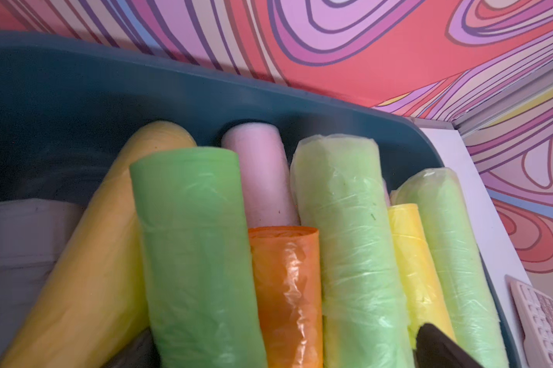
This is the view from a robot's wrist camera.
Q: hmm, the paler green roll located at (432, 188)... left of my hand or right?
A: Right
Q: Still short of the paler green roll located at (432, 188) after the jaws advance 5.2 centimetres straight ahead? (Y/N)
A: Y
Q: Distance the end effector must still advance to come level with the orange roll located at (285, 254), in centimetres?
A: 3.4 centimetres
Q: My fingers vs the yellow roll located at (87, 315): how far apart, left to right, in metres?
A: Left: 0.066 metres
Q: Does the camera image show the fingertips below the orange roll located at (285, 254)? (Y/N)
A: Y
